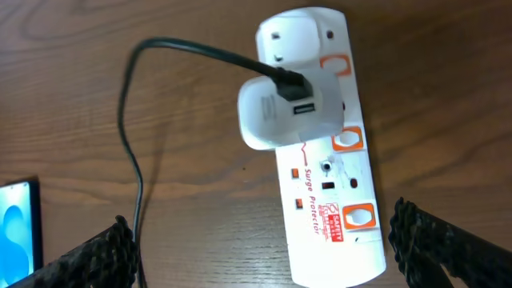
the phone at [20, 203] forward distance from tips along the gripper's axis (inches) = 7
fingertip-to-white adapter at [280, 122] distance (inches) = 3
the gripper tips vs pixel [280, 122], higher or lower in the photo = lower
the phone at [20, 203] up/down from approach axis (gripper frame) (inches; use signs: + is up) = -5
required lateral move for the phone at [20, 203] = left
